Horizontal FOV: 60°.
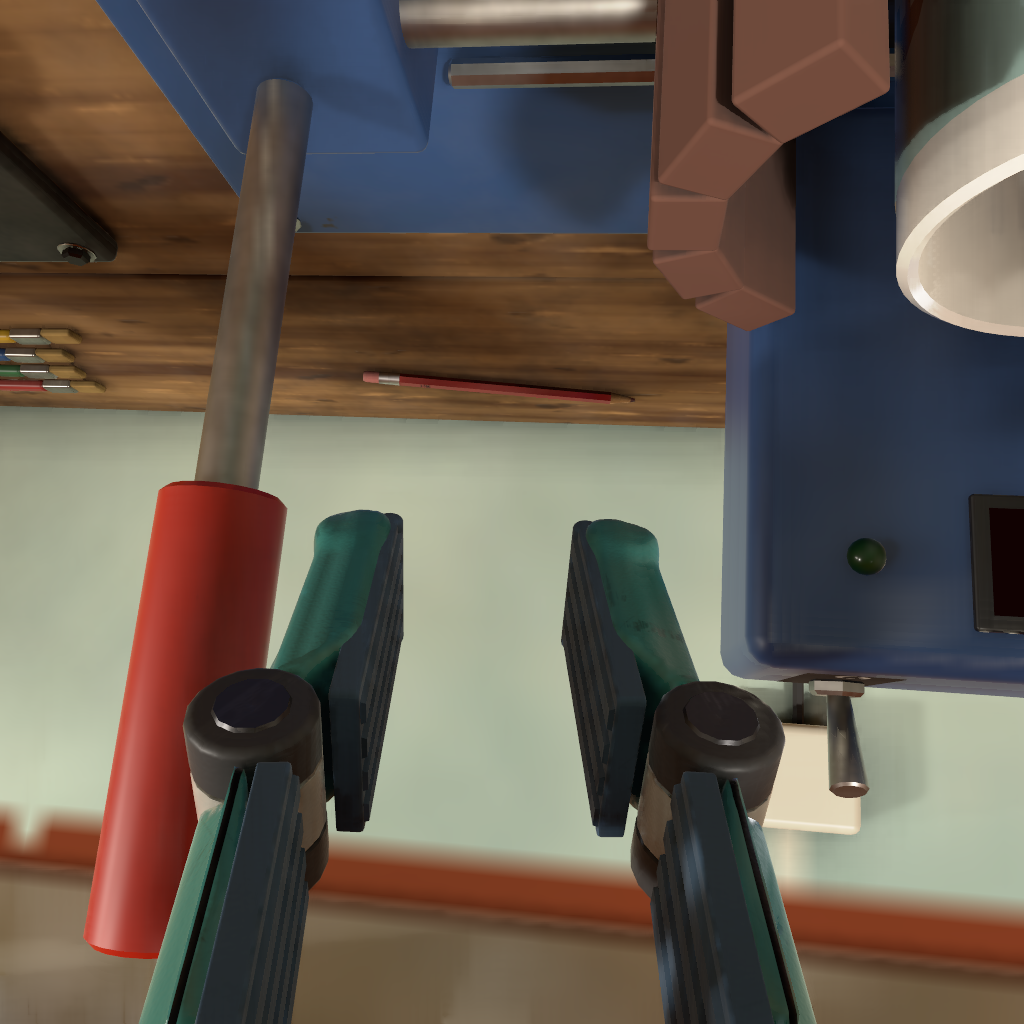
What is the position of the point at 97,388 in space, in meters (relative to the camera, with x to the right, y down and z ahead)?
(-0.292, -0.087, 0.620)

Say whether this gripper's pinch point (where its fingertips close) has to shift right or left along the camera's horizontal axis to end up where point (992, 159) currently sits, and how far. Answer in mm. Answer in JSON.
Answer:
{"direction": "right", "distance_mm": 83}

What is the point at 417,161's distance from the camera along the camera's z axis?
0.311 metres

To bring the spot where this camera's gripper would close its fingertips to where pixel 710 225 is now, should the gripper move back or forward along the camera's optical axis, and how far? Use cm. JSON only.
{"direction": "forward", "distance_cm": 3.6}

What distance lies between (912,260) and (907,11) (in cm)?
5.1

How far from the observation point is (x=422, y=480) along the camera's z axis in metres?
0.643

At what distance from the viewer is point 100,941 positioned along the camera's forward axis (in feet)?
0.470

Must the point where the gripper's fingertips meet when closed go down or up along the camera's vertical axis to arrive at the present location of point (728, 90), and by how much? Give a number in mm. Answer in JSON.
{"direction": "up", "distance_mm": 87}

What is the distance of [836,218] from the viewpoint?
255mm

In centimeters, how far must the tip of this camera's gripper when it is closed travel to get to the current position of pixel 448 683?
48.3

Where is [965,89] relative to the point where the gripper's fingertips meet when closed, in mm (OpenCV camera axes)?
(82, -91, 17)

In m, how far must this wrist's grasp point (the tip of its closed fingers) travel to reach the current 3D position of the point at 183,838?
0.063

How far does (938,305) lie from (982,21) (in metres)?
0.056

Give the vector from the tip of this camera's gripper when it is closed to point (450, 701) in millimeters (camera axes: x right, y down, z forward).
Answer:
(-38, 112, 468)

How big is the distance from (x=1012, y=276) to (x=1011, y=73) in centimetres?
6.5

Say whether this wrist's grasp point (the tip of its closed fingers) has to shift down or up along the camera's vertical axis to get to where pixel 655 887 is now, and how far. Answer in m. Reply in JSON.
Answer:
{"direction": "down", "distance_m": 0.026}

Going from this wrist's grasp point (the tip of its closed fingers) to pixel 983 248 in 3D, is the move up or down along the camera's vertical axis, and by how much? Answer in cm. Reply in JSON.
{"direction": "up", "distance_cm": 7.8}

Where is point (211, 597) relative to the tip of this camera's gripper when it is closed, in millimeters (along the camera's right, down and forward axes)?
(-49, -3, 20)

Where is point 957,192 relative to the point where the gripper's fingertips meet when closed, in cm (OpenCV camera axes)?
(8.0, -7.3, 1.5)

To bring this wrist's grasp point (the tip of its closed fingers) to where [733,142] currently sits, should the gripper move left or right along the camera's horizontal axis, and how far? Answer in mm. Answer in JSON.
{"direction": "right", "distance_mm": 41}
